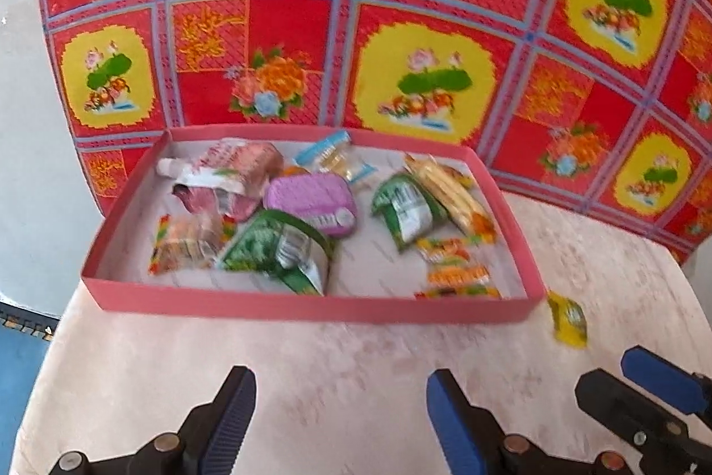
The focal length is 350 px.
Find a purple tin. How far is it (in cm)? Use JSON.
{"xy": [309, 201], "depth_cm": 22.1}
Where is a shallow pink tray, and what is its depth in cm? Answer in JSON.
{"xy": [298, 306], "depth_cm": 17.9}
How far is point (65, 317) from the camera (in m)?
0.173
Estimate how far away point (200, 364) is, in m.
0.172
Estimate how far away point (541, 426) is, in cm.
16.9
